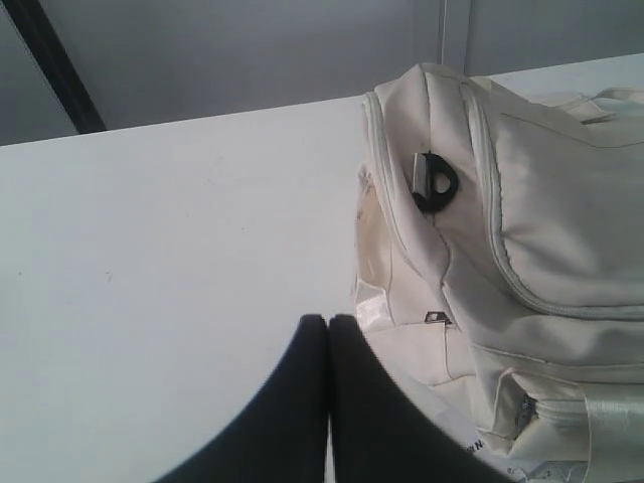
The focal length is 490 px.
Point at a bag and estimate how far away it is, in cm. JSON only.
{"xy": [499, 223], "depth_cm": 32.4}
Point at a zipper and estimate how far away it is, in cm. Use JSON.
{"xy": [479, 130], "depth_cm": 36.4}
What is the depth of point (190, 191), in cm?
63.3
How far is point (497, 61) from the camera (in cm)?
107.1
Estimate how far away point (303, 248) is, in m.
0.543
